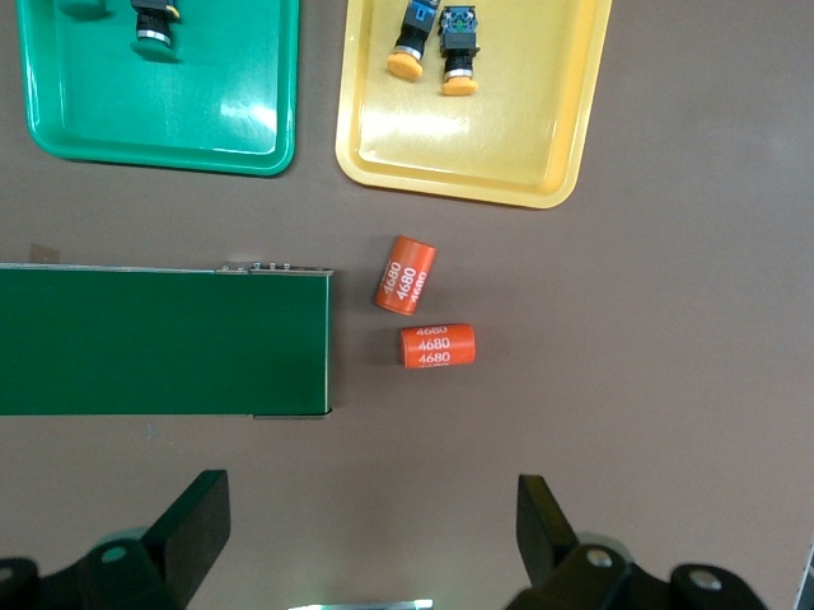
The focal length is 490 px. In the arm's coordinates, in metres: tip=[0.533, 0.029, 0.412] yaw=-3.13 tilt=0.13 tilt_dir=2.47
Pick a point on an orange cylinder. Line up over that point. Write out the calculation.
Orange cylinder: pixel (445, 343)
Spot straight below the gripper: (359, 288)
Gap right in the picture ≈ 0.094 m
Gap up in the picture ≈ -0.061 m
Picture right, in the arm's axes = (cos(yaw), sin(yaw)) = (cos(-3.13), sin(-3.13)) = (-1.000, -0.012)
Picture up, in the arm's axes = (-sin(yaw), cos(yaw)) = (0.012, -1.000)
Move = gap right · picture right + gap up · picture up = 0.094 · (-1.000, -0.012) + (-0.061) · (0.012, -1.000) = (-0.095, 0.060) m
New position = tip + move = (0.533, 0.029) + (-0.095, 0.060) = (0.438, 0.089) m
Distance to move = √((-0.095)² + 0.060²) = 0.112 m
Already lined up (within 0.02 m)? 0.112 ≥ 0.02, so no
